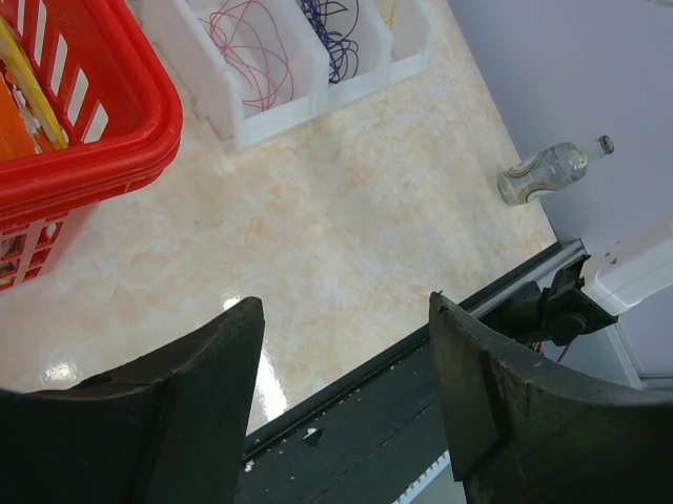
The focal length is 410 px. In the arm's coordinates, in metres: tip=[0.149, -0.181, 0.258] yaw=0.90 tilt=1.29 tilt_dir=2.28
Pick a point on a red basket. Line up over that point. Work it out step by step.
Red basket: at (108, 88)
Where the gripper would land: (185, 364)
Offset right in the image ≈ -0.089 m
Offset up in the image ≈ 0.075 m
Image right, in the arm's axes = (cos(yaw), sin(yaw)) = (cos(0.90), sin(0.90)) = (0.622, 0.783)
Image up, in the arm's axes = (-sin(yaw), cos(yaw)) = (-0.783, 0.622)
Move = offset right × image right + offset up × image up = -0.089 × (0.622, 0.783) + 0.075 × (-0.783, 0.622) = (-0.114, -0.023) m
Goal = tip + move = (0.149, -0.181) + (-0.114, -0.023) = (0.035, -0.204) m
Length of the move = √((-0.114)² + (-0.023)²) = 0.116 m
Lined up before the move (within 0.02 m)? 0.116 ≥ 0.02, so no
